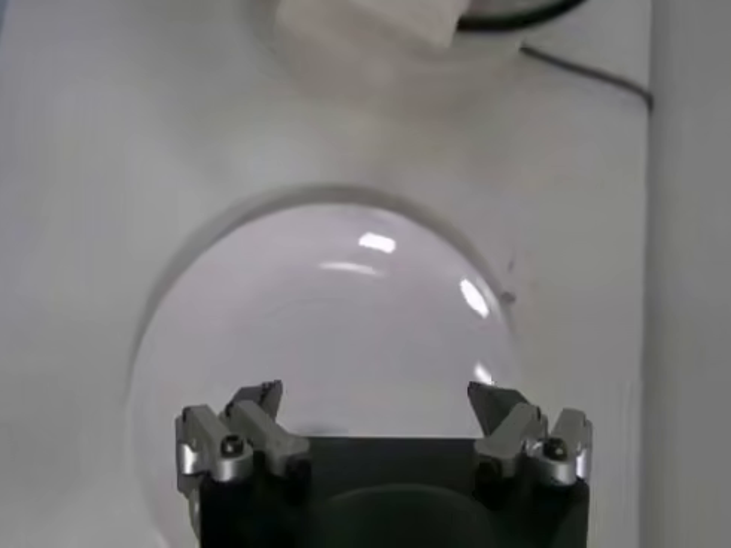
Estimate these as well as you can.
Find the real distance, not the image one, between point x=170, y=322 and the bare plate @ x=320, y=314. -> 119 millimetres
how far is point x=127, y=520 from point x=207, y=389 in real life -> 112 millimetres
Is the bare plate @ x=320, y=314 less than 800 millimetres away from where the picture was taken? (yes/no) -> yes
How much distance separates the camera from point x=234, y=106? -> 413 millimetres
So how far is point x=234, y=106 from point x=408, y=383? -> 280 millimetres
